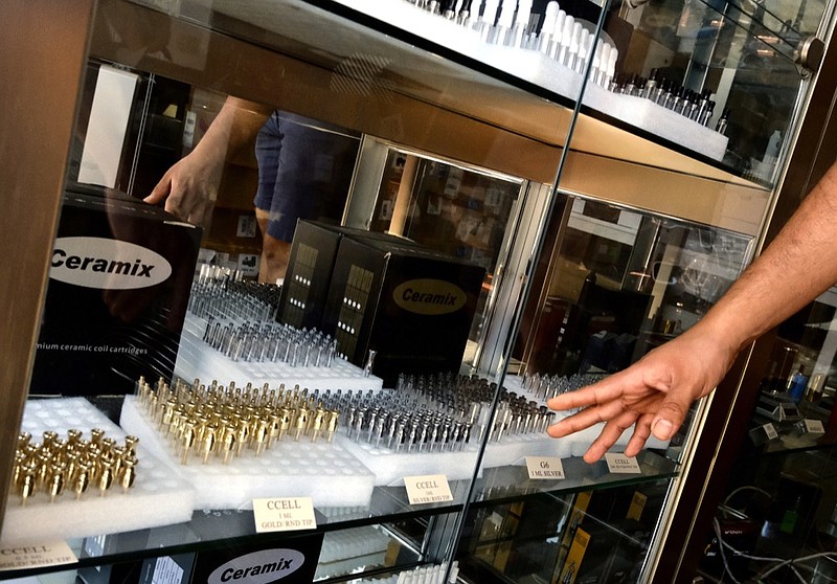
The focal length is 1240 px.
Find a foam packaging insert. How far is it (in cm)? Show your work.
Position in the image: (263, 469)
Opposite edges: (120, 423), (371, 488)
Span in pixels = sqrt((371 - 120)^2 + (488 - 423)^2) = 259 px
Physical span ≈ 20.8 cm
Distance from the camera = focal length * physical span / span in pixels = 1240 * 20.8 / 259 = 99.6 cm
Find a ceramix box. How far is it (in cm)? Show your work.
Position in the image: (112, 295)
Opposite edges: (85, 394), (139, 201)
Span in pixels = sqrt((139 - 85)^2 + (394 - 201)^2) = 200 px
Physical span ≈ 15.6 cm
Distance from the camera = focal length * physical span / span in pixels = 1240 * 15.6 / 200 = 96.7 cm
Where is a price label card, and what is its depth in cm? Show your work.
Position in the image: (284, 514)
Opposite edges: (253, 515), (313, 514)
Span in pixels = sqrt((313 - 253)^2 + (515 - 514)^2) = 60 px
Physical span ≈ 4.7 cm
Distance from the camera = focal length * physical span / span in pixels = 1240 * 4.7 / 60 = 97.1 cm
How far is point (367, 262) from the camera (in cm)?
115.6
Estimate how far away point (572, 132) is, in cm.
112.2
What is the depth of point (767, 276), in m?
1.137
